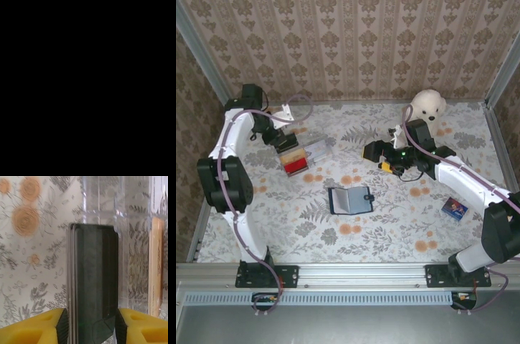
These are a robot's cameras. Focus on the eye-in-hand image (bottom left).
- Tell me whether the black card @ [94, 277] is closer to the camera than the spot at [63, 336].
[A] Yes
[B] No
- [B] No
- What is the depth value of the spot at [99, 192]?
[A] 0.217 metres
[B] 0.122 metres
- [A] 0.217 metres
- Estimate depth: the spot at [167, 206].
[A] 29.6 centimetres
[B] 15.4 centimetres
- [B] 15.4 centimetres
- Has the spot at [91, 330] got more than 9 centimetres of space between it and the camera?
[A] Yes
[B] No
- [A] Yes
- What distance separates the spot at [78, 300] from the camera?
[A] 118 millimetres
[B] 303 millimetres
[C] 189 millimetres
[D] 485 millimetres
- [A] 118 millimetres
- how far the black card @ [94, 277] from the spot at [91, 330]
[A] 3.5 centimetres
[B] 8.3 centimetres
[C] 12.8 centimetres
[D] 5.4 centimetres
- [A] 3.5 centimetres
